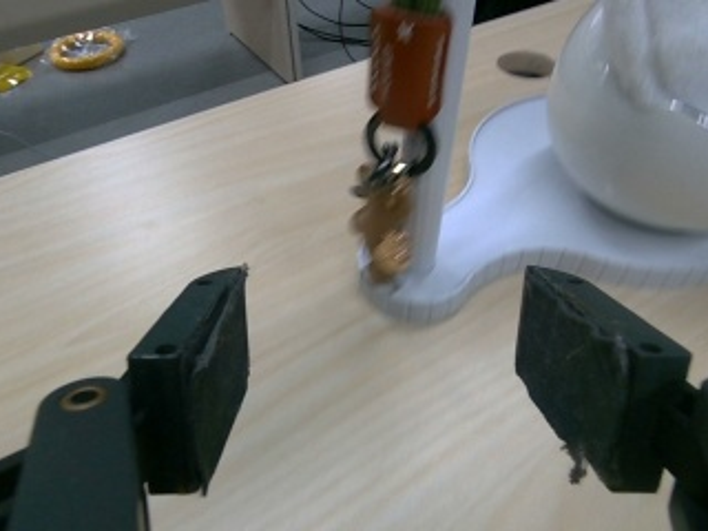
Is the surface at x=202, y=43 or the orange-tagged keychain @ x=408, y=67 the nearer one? Of the surface at x=202, y=43 and the orange-tagged keychain @ x=408, y=67, the one in front from the camera's view is the orange-tagged keychain @ x=408, y=67.
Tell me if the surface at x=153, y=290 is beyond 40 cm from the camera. nope
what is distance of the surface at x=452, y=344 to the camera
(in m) The surface at x=452, y=344 has a depth from the camera of 0.225 m.
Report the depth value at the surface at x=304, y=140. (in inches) The depth of the surface at x=304, y=140 is 13.3 in.
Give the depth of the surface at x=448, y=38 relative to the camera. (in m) The distance from the camera to the surface at x=448, y=38 is 0.154 m.
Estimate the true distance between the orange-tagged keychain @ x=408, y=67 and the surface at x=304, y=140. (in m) Straight-line distance, the orange-tagged keychain @ x=408, y=67 to the surface at x=304, y=140: 0.190 m.
